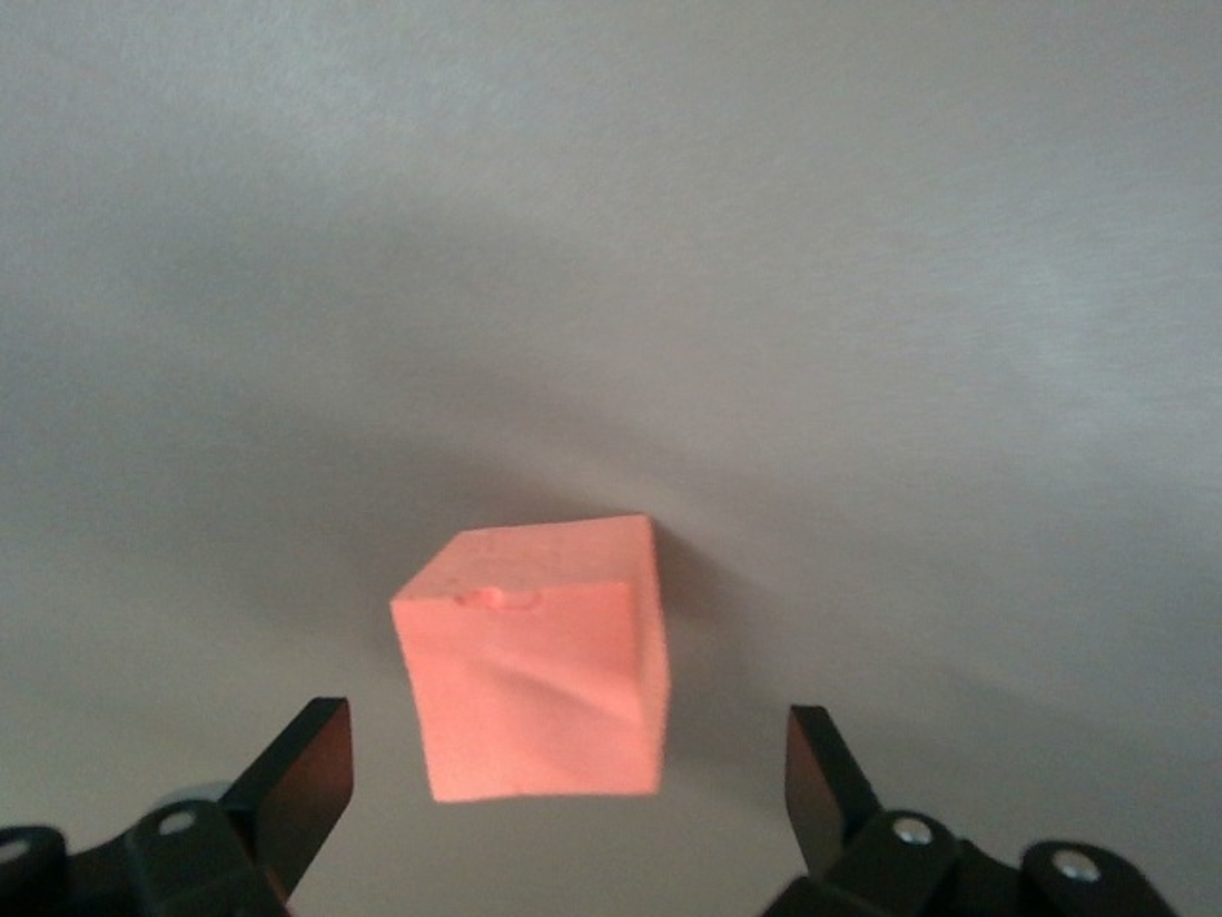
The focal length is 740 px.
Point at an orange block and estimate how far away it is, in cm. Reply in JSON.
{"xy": [531, 635], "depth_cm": 18.7}
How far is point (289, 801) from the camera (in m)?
0.12
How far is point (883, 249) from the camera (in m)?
0.20
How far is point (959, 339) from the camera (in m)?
0.21
